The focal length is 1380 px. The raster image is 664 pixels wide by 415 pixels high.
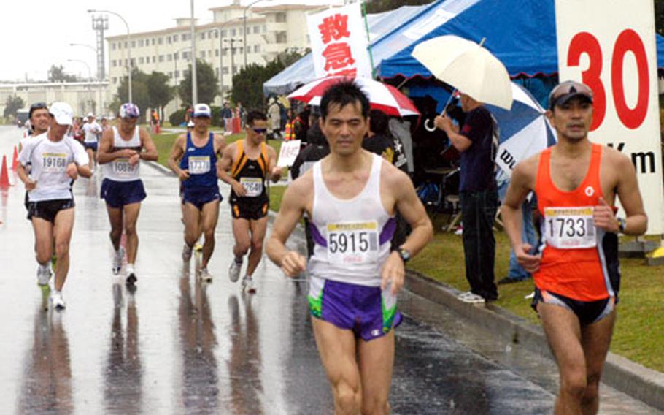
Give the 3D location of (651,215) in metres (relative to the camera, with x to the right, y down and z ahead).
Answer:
(3.09, 0.07, 13.28)

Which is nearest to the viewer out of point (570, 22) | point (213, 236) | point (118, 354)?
point (118, 354)

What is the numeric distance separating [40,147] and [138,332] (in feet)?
7.64

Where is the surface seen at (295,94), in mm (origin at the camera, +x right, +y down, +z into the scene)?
(-413, -1289, 15734)

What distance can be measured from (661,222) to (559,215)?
6.91 meters

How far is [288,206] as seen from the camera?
638 centimetres

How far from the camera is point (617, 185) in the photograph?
6.58m

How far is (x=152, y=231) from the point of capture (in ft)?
70.0

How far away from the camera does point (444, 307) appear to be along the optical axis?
13.2 metres

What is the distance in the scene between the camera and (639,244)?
50.5ft

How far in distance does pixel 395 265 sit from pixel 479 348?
4.88 metres

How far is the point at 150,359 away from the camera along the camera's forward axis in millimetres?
10234

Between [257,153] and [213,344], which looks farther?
[257,153]

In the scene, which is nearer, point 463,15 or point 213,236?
point 213,236

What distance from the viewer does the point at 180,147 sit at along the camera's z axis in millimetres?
15234

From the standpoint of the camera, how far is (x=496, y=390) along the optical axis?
29.7ft

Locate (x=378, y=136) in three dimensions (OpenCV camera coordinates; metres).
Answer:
(0.42, -0.64, 12.45)

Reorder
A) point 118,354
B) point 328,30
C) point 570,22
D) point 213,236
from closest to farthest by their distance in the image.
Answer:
point 118,354
point 570,22
point 213,236
point 328,30

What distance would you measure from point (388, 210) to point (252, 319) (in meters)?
6.19

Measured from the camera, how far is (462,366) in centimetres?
997

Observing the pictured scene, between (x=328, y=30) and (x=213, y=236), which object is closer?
(x=213, y=236)

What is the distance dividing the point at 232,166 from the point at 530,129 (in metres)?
3.08

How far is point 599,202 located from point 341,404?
1.59m
